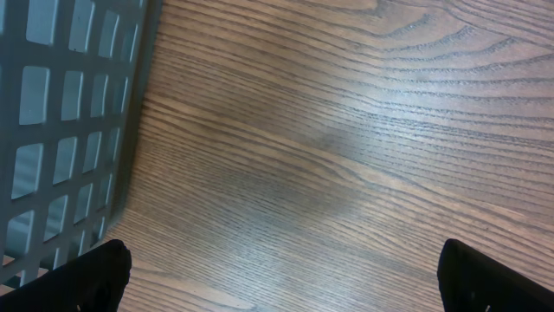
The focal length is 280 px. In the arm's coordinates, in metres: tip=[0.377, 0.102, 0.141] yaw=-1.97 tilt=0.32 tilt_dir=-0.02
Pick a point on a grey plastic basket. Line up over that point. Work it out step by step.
Grey plastic basket: at (70, 39)
Spot straight below the gripper: (298, 170)
Gap right in the image ≈ -0.114 m
Gap up in the image ≈ 0.084 m
Image right, in the arm's axes = (cos(yaw), sin(yaw)) = (cos(-1.97), sin(-1.97)) = (-0.389, -0.921)
Image up, in the arm's axes = (-sin(yaw), cos(yaw)) = (0.921, -0.389)
Move = gap right × image right + gap up × image up = -0.114 × (-0.389, -0.921) + 0.084 × (0.921, -0.389) = (0.122, 0.072) m
Target = tip + move = (0.377, 0.102) + (0.122, 0.072) = (0.499, 0.174) m
Length of the move = √(0.122² + 0.072²) = 0.142 m
Already lined up (within 0.02 m)? 0.142 ≥ 0.02, so no
